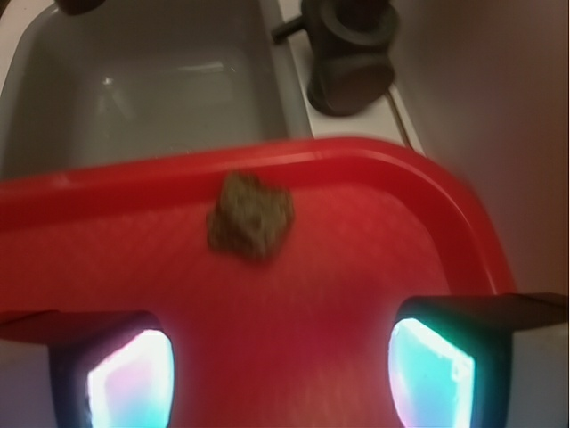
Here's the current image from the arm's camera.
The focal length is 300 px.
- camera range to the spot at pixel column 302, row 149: 130 millimeters
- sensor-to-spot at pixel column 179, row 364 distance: 113 millimeters
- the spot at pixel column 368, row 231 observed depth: 133 millimeters
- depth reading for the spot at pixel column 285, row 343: 117 millimeters
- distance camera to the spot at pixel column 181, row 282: 124 millimeters
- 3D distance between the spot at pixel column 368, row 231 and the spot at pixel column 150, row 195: 99 millimeters
